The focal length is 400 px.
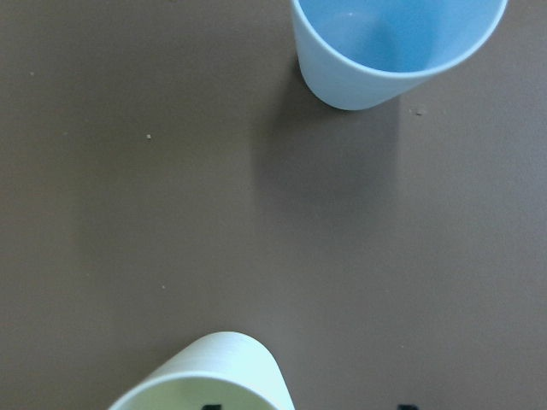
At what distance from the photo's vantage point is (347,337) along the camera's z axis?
210 millimetres

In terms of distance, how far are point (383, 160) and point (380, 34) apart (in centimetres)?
6.8

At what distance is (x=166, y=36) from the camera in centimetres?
21.7

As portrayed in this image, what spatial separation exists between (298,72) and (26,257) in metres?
0.18

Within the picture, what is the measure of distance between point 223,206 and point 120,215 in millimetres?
56

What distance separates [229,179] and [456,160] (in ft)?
0.41

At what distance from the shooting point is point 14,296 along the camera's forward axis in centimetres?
21.0

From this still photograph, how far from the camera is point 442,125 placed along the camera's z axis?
0.706 feet

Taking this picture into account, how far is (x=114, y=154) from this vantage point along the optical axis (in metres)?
0.21

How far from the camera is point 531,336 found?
0.691ft

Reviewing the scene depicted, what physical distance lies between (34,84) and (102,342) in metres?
0.14

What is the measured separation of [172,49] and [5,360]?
18.9 centimetres

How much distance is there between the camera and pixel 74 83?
0.21 m

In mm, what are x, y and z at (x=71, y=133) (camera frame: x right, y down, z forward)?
(-110, -38, 214)

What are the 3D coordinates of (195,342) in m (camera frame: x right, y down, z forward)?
(-0.041, 0.071, 0.202)

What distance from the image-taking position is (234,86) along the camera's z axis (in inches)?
8.48

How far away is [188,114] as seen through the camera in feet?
0.70

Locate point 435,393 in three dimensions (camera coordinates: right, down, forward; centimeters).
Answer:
(8.5, 10.1, 20.9)
